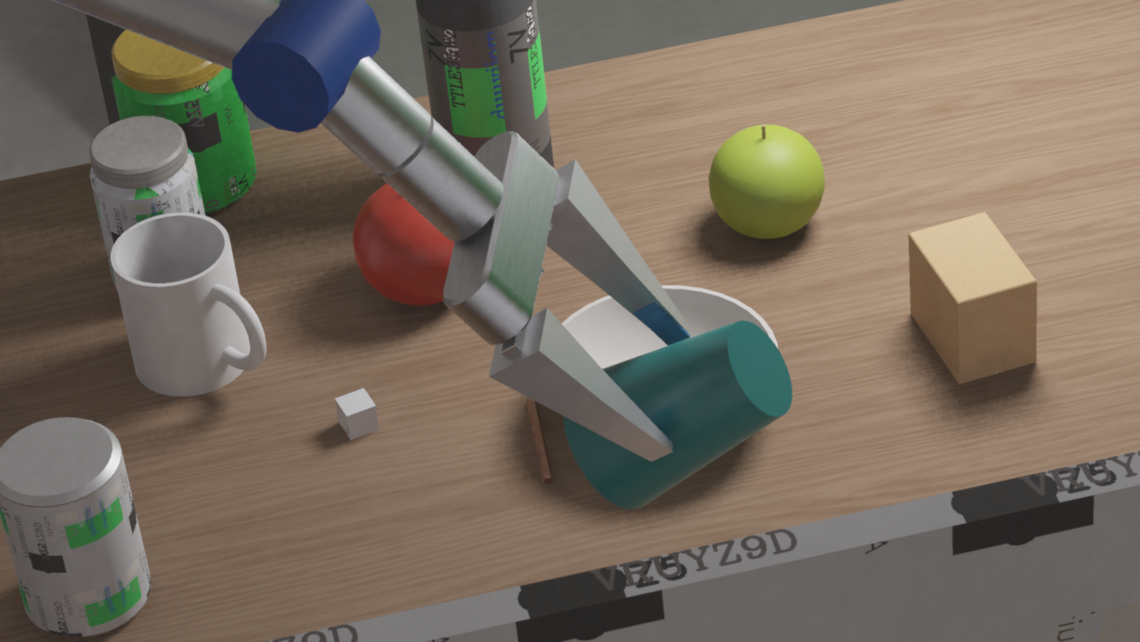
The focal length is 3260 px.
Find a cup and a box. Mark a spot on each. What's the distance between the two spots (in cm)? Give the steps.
Cup: at (689, 407), depth ≈ 173.4 cm
Box: at (973, 297), depth ≈ 193.5 cm
Difference across the image ≈ 18.6 cm
Depth difference = 193.5 - 173.4 = 20.1 cm
Distance = sqrt(difference across the image^2 + depth difference^2) = sqrt(18.6^2 + 20.1^2) = 27.4 cm
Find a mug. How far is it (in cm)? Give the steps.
Pixel: (184, 305)
Edge pixels: (169, 214), (208, 392)
Span in pixels = sqrt((208 - 169)^2 + (392 - 214)^2) = 182 px
True span ≈ 11.4 cm
Distance = focal length * true span / span in pixels = 3260 * 11.4 / 182 = 204.2 cm
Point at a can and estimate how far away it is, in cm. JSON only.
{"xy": [72, 527], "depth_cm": 181.1}
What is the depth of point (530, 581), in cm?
187.3
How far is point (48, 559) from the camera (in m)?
1.825
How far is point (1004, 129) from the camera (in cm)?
216.9
